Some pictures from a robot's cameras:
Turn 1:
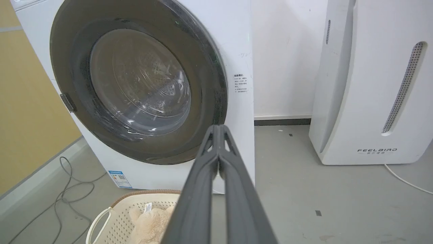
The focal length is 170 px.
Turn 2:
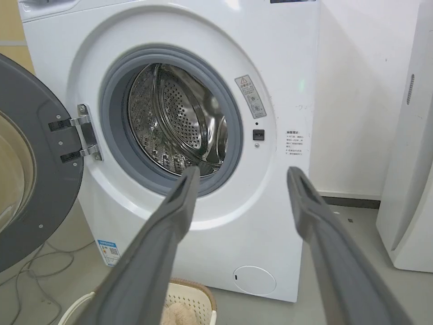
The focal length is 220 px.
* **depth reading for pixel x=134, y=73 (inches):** 19
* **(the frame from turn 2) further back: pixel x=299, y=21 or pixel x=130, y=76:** pixel x=130, y=76
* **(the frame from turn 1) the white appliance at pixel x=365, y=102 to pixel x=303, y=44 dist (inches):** 15
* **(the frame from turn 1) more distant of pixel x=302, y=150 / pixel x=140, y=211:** pixel x=302, y=150
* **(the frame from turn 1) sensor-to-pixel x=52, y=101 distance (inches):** 38
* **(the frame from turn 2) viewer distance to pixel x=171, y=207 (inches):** 4
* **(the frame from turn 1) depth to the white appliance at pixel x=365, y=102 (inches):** 21
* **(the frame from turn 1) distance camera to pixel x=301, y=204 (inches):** 24
